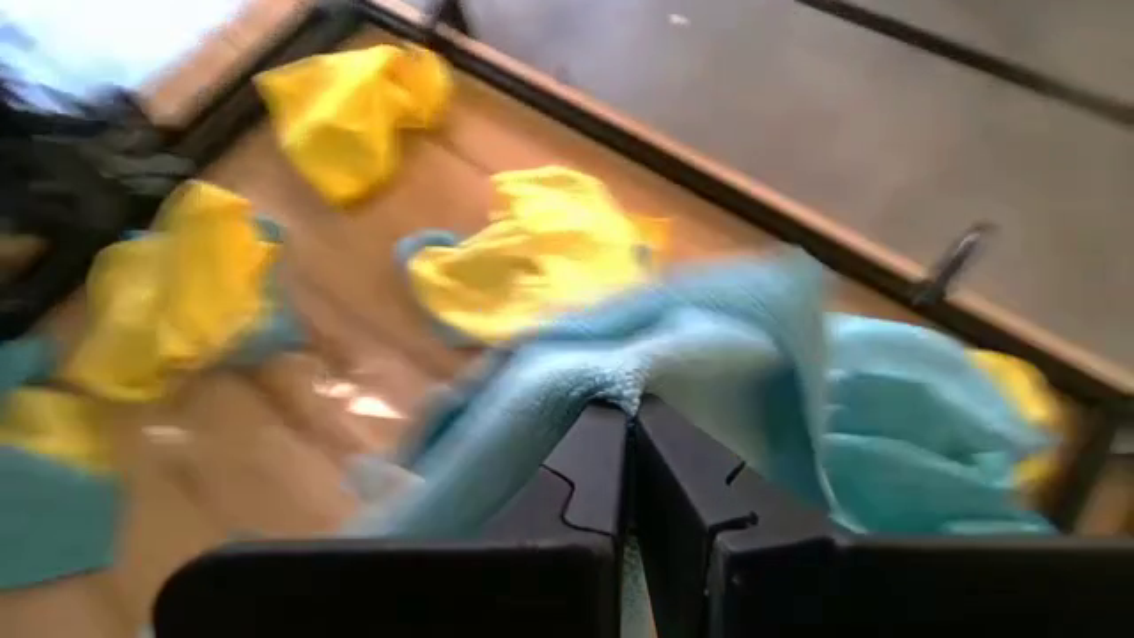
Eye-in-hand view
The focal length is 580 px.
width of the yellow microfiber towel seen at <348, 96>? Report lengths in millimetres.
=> 196 millimeters
